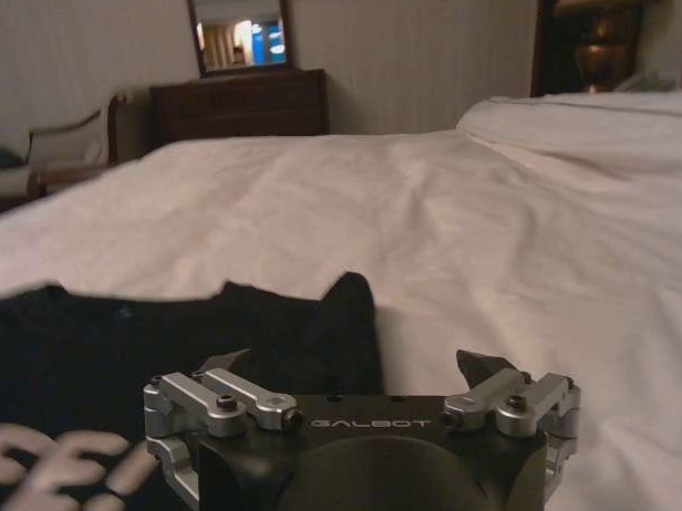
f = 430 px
Q: Distance of point (380, 71) from the lens?
A: 308 centimetres.
Q: Distance of the shirt at (153, 344) from the lens?
A: 32 centimetres.
Q: Between point (214, 124) and point (649, 196), which is nearer the lens?
A: Point (649, 196).
